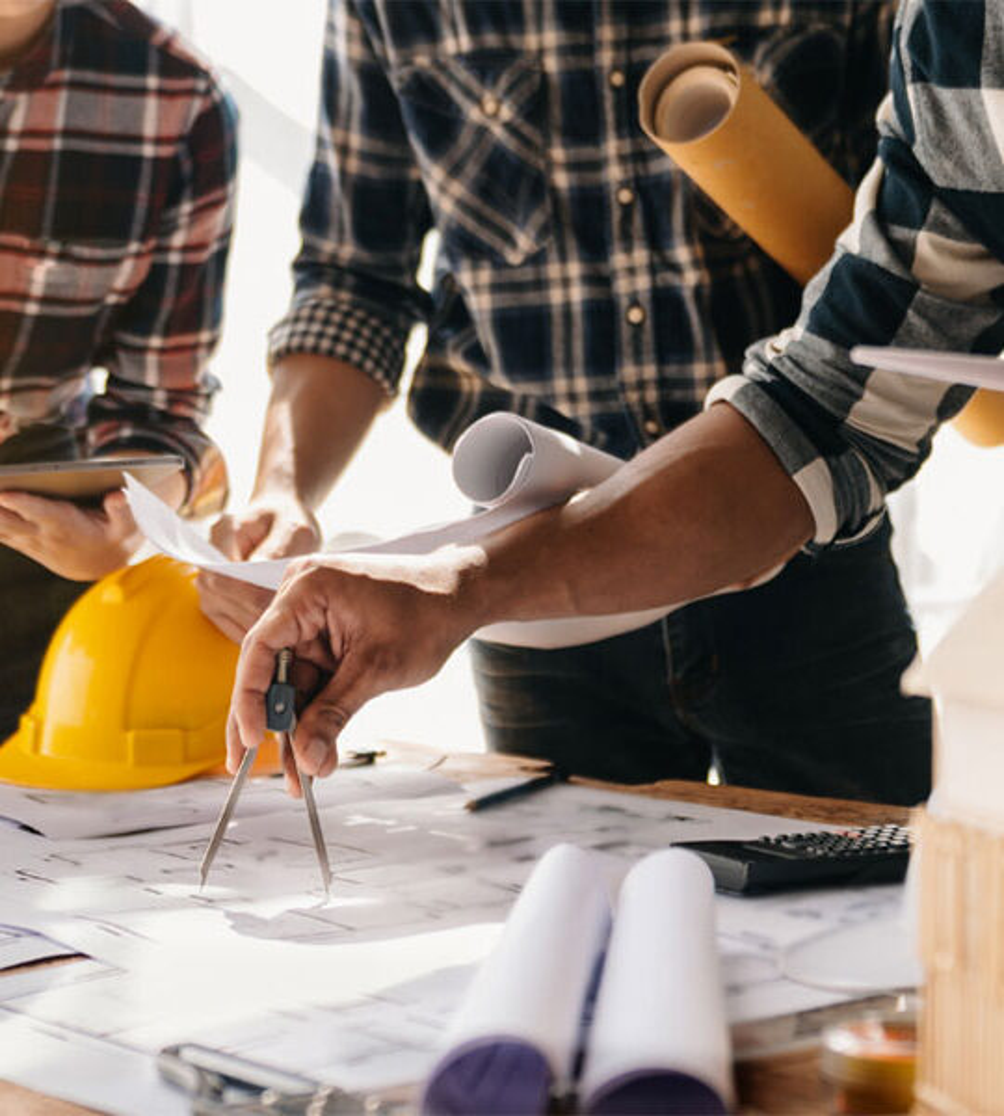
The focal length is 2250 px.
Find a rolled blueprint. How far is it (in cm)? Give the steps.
Position in the image: (488, 480)
Endpoints: (142, 525), (778, 570)
Size in pixels = sqrt((778 - 142)^2 + (570 - 525)^2) = 638 px
True size ≈ 44.7 cm
Depth = focal length * true size / size in pixels = 2250 * 44.7 / 638 = 157.6 cm
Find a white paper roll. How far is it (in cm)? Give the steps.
Position in the image: (532, 981)
Endpoints: (465, 1109), (594, 858)
Size in pixels = sqrt((594 - 465)^2 + (1109 - 858)^2) = 282 px
True size ≈ 13.1 cm
Depth = focal length * true size / size in pixels = 2250 * 13.1 / 282 = 104.5 cm
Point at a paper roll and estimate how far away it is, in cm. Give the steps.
Position in the image: (660, 999)
Endpoints: (653, 1113), (672, 849)
Size in pixels = sqrt((672 - 653)^2 + (1113 - 849)^2) = 265 px
True size ≈ 12.0 cm
Depth = focal length * true size / size in pixels = 2250 * 12.0 / 265 = 101.9 cm
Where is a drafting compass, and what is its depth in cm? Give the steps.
Position in the image: (285, 752)
Endpoints: (203, 886), (287, 648)
Size in pixels = sqrt((287 - 203)^2 + (886 - 648)^2) = 252 px
True size ≈ 15.3 cm
Depth = focal length * true size / size in pixels = 2250 * 15.3 / 252 = 136.6 cm
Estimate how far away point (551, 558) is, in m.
1.488
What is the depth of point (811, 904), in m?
1.288
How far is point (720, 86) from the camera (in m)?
1.643
